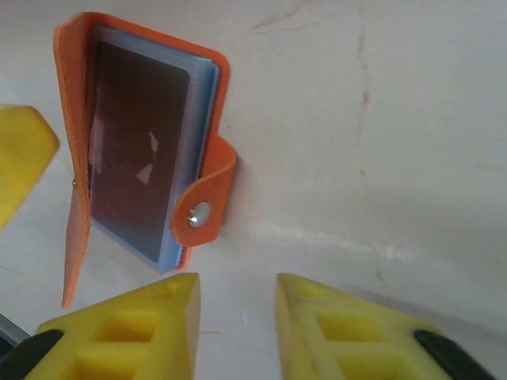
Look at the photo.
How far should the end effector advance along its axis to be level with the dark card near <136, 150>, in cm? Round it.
7 centimetres

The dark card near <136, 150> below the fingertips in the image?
No

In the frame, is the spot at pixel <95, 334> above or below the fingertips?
Below

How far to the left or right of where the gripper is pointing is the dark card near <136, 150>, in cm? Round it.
Left: 4 centimetres

